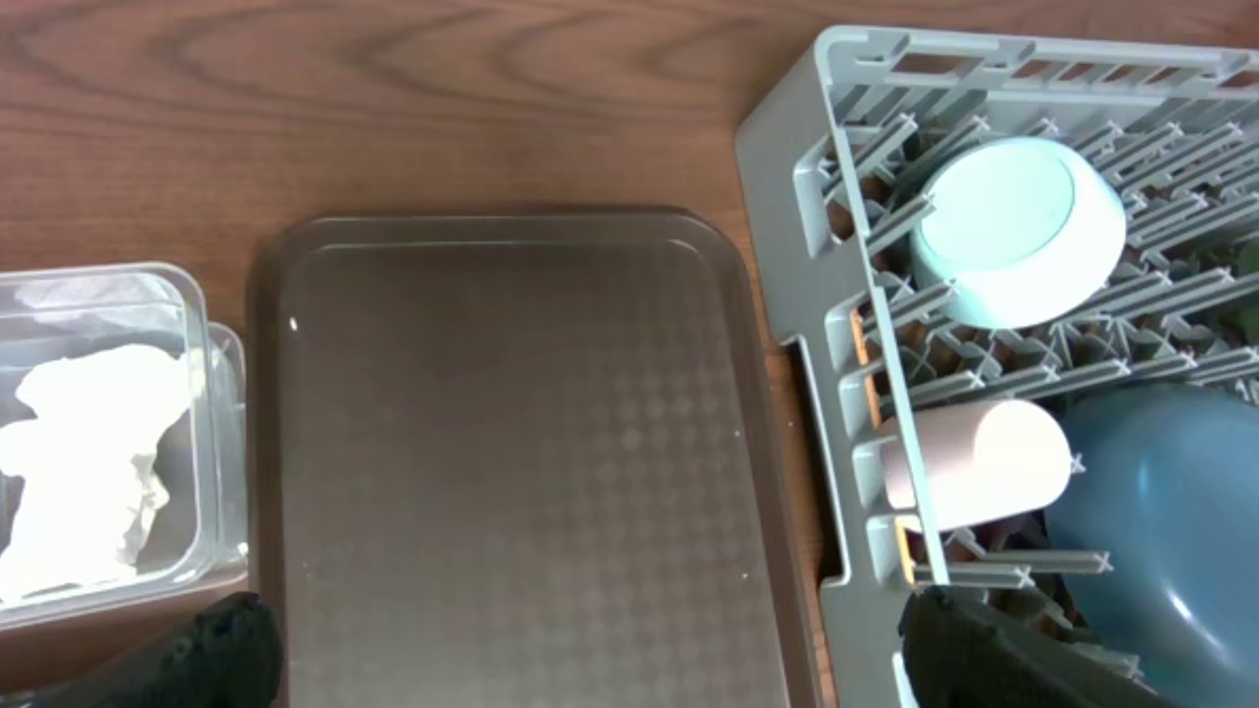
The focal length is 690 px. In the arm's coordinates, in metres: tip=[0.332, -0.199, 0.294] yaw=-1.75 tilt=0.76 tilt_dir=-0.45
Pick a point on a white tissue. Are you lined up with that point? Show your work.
White tissue: at (107, 399)
Where the gripper would land if it went straight down: (448, 583)
Offset right in the picture ~ -0.169 m
Offset up in the picture ~ 0.083 m
Picture right, in the arm's axes = (cos(yaw), sin(yaw)) = (cos(-1.75), sin(-1.75)) = (-0.178, -0.984)
Picture up, in the arm's axes = (-sin(yaw), cos(yaw)) = (0.984, -0.178)
Move = offset right * picture right + offset up * picture up = -0.169 * (-0.178, -0.984) + 0.083 * (0.984, -0.178) = (0.112, 0.152) m
Goal = tip + move = (0.332, -0.199) + (0.112, 0.152) = (0.444, -0.047) m
Distance to move = sqrt(0.112**2 + 0.152**2) = 0.189 m
Lined up (within 0.02 m)? 0.189 >= 0.02, so no
